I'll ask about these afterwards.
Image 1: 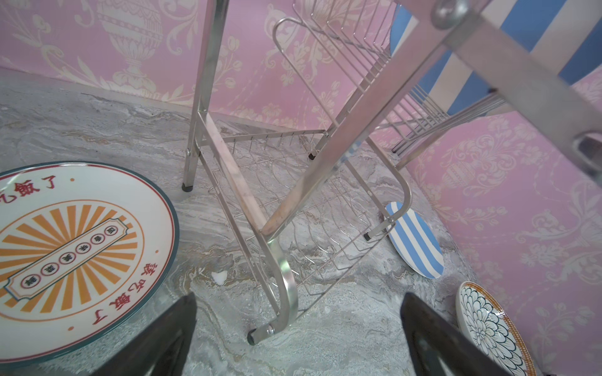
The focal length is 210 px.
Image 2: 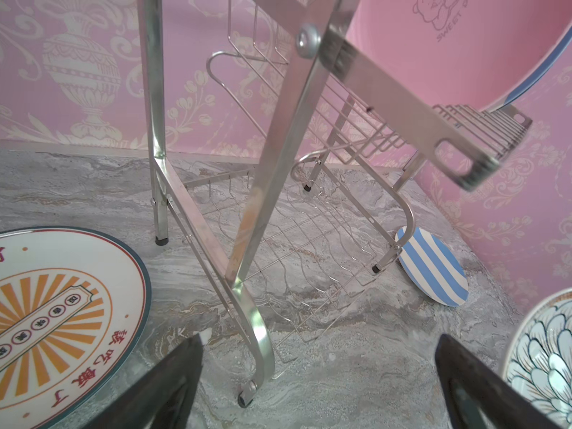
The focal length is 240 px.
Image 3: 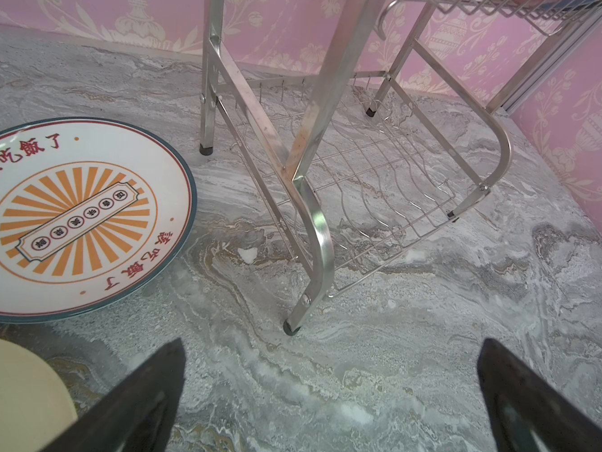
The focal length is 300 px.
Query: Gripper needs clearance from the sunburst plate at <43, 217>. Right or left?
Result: Right.
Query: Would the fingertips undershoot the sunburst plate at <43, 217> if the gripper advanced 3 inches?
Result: Yes.
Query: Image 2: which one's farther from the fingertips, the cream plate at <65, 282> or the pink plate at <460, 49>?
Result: The cream plate.
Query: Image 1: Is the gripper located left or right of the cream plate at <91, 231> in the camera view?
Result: Right.
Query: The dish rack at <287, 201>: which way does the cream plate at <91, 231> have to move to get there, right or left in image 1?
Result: Right.
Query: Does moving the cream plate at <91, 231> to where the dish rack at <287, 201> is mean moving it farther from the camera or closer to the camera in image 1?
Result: Closer.
